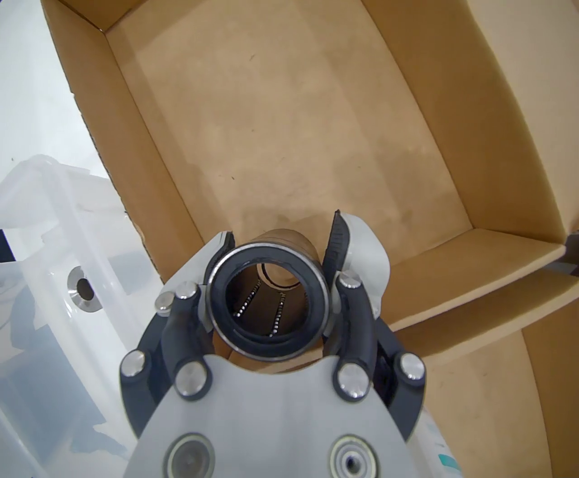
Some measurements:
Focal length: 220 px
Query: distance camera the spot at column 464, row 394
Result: 17.0 cm
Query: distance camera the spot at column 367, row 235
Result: 10.2 cm
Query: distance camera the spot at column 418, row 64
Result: 13.3 cm
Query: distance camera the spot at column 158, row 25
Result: 17.7 cm
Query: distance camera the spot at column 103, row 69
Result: 16.7 cm
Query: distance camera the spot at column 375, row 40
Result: 15.2 cm
